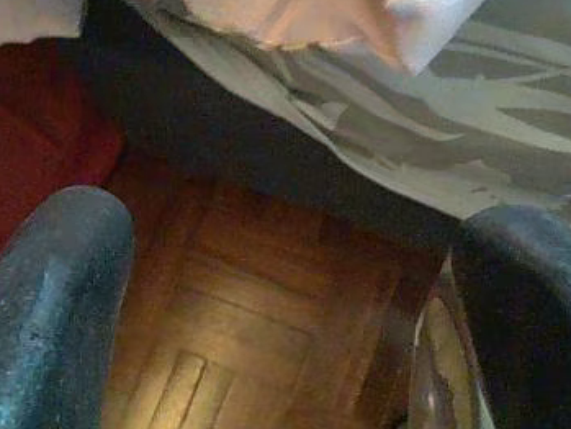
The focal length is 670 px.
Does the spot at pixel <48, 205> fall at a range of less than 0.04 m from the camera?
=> no
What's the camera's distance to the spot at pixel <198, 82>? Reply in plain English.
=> From the look of it, the spot at pixel <198, 82> is 0.369 m from the camera.
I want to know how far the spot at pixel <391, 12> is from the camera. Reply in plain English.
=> The distance between the lens and the spot at pixel <391, 12> is 0.158 m.
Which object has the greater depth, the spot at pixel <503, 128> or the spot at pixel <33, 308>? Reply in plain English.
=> In this photo, of the spot at pixel <503, 128> and the spot at pixel <33, 308>, the more distant one is the spot at pixel <503, 128>.
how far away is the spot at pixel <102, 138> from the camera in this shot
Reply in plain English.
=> The spot at pixel <102, 138> sits 0.572 m from the camera.
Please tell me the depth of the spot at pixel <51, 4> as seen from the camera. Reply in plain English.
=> Seen from the camera, the spot at pixel <51, 4> lies at a depth of 0.262 m.
